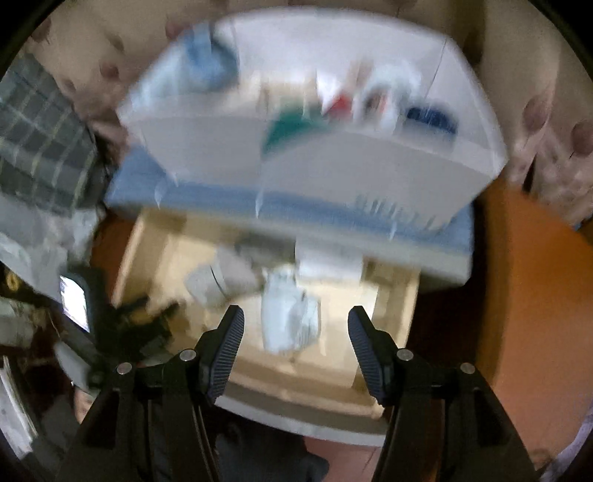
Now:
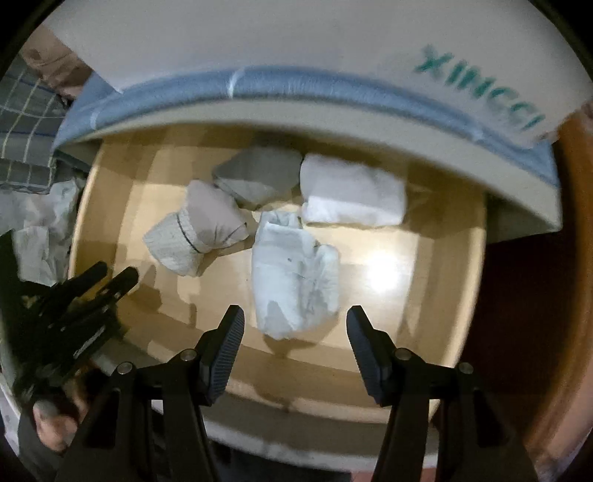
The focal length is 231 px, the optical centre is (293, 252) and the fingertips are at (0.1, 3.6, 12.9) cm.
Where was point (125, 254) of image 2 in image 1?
[161, 290]
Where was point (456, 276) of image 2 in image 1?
[397, 314]
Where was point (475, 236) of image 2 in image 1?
[410, 288]
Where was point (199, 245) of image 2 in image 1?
[226, 291]
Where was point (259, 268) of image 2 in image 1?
[267, 308]
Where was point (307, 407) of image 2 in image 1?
[299, 399]
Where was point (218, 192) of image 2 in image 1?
[240, 256]
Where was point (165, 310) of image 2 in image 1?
[192, 334]
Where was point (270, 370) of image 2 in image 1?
[272, 374]
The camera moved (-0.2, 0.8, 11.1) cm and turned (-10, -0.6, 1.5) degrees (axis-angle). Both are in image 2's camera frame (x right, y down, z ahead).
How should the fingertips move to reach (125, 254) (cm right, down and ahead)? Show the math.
In image 1: (161, 290)
Lens distortion: too large to triangulate
Depth ≈ 24.5 cm
Right of the camera ≈ -22.1 cm
Down from the camera ≈ 0.3 cm
From the fingertips = (right, down, depth) - fingertips = (-22.1, 0.3, 24.5) - (0.1, 3.6, 12.9) = (-22.2, -3.3, 11.6) cm
Between the fingers? no
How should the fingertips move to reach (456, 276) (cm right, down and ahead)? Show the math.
In image 1: (397, 314)
Lens distortion: too large to triangulate
Depth ≈ 15.7 cm
Right of the camera ≈ 13.6 cm
Down from the camera ≈ 2.0 cm
From the fingertips = (right, down, depth) - fingertips = (13.6, 2.0, 15.7) - (0.1, 3.6, 12.9) = (13.5, -1.6, 2.8) cm
Between the fingers? no
